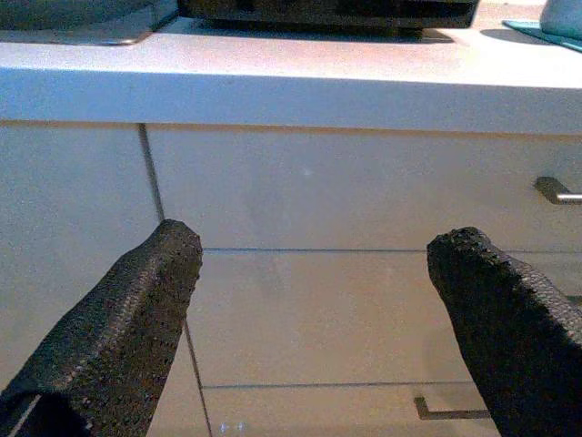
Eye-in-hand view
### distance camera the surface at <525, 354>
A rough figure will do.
7 cm

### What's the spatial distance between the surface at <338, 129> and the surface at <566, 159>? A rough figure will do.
19 cm

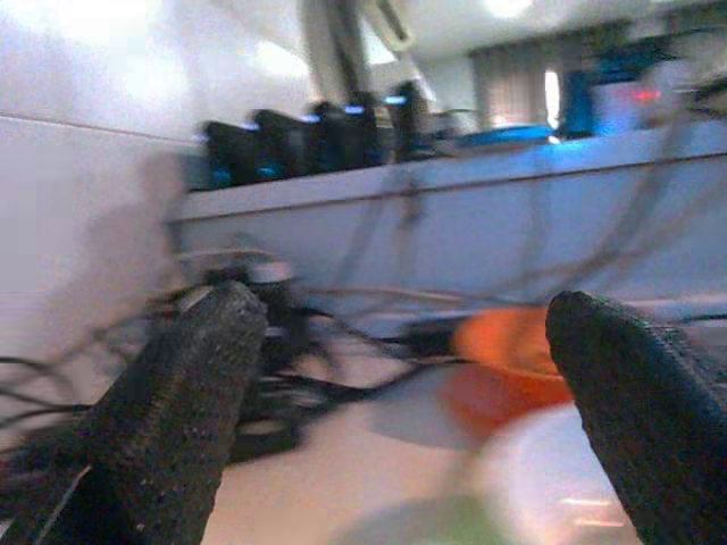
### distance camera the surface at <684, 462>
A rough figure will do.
6 cm

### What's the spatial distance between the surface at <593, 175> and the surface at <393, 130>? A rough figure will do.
26 cm

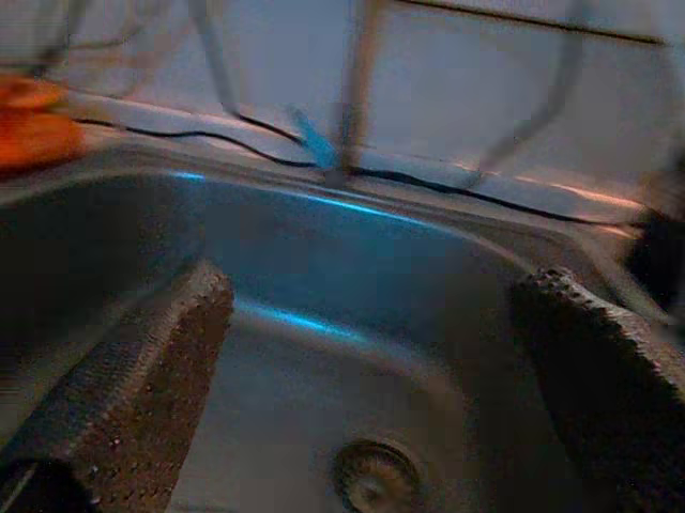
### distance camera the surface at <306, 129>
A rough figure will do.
46 cm

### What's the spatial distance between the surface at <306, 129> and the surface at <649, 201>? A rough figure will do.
38 cm

